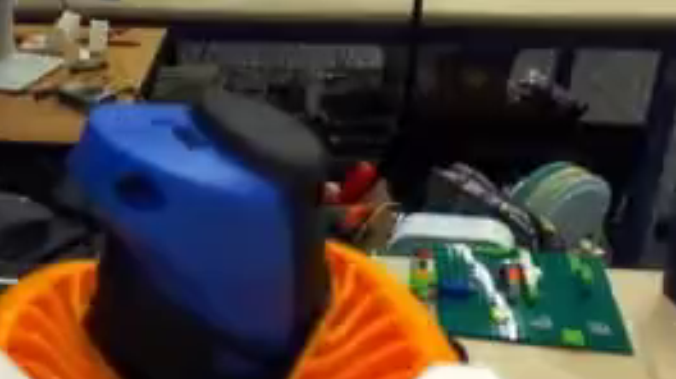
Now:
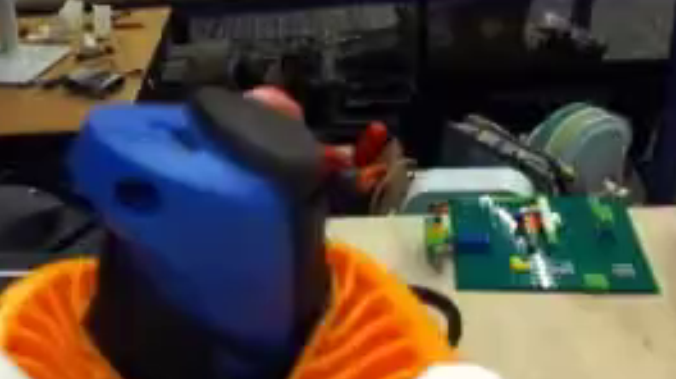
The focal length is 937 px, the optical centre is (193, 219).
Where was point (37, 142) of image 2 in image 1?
[28, 149]
